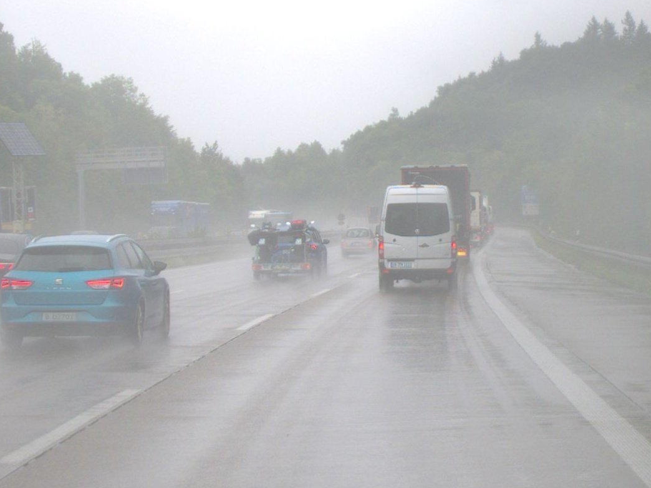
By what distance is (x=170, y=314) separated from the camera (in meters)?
24.9

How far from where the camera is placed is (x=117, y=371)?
2488 cm

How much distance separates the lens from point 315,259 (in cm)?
6217

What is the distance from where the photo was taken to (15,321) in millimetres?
24831

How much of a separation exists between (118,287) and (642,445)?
452 inches

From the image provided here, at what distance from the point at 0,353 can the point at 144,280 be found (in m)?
1.89

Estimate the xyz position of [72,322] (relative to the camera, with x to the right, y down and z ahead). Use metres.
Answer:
(-2.93, 0.90, 24.76)

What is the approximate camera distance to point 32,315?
81.5 ft

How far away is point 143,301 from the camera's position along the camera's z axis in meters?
25.3

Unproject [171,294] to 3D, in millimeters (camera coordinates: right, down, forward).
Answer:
(-1797, 581, 24915)

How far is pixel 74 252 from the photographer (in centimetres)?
2487

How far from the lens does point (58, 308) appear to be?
81.1 ft

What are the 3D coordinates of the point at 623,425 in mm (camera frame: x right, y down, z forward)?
(2239, 1357, 16034)

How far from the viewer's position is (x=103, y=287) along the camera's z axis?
24.8 meters
